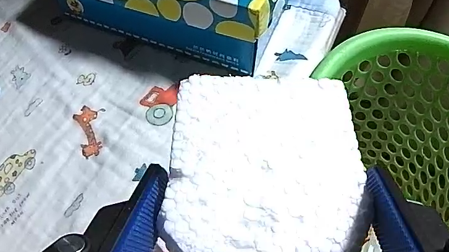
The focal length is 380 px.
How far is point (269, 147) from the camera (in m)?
0.112
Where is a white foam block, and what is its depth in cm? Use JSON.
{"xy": [267, 171], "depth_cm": 10.8}
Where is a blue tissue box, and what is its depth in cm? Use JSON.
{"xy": [215, 7], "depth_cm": 27.7}
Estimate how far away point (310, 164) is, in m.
0.111
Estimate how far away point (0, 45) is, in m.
0.331
